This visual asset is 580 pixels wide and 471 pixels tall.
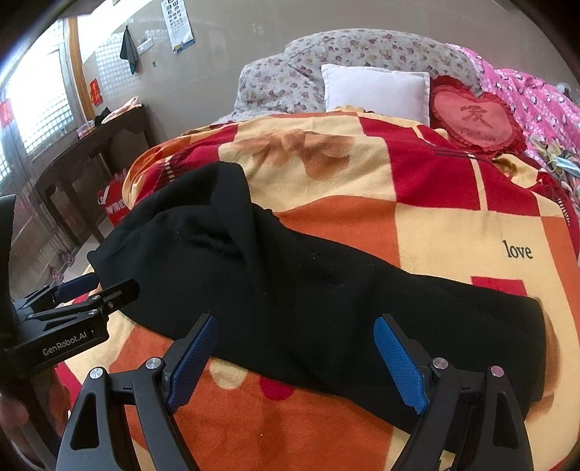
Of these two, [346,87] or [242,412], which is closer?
[242,412]

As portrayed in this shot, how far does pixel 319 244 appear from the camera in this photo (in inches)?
8.20

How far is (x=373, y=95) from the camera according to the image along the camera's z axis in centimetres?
55.2

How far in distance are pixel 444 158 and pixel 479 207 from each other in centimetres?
7.9

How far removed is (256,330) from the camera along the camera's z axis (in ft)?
0.550

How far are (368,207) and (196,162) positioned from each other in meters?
0.290

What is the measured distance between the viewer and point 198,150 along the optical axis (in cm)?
34.6

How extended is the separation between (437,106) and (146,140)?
1.851 meters

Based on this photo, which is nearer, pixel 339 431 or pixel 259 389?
pixel 339 431

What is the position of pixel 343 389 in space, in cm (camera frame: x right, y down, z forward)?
(3.5, 9.0, 12.9)

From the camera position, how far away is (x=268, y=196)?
0.293 m

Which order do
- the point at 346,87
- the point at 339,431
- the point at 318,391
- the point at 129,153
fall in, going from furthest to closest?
the point at 129,153, the point at 346,87, the point at 318,391, the point at 339,431

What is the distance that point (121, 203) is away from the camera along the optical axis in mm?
1270

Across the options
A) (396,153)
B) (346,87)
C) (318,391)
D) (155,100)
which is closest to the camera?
(318,391)

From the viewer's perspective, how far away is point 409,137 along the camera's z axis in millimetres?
353

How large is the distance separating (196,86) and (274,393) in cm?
157.6

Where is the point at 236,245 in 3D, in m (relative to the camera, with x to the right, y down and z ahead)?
(-0.053, -0.011, 0.214)

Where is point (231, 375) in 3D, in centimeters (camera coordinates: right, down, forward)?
(-4.6, 9.1, 15.1)

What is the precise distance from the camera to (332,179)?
270 mm

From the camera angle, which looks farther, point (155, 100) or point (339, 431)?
point (155, 100)

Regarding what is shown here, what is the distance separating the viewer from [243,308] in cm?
18.3

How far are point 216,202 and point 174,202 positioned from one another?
3.84 inches

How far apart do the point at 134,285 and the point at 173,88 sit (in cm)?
159.4
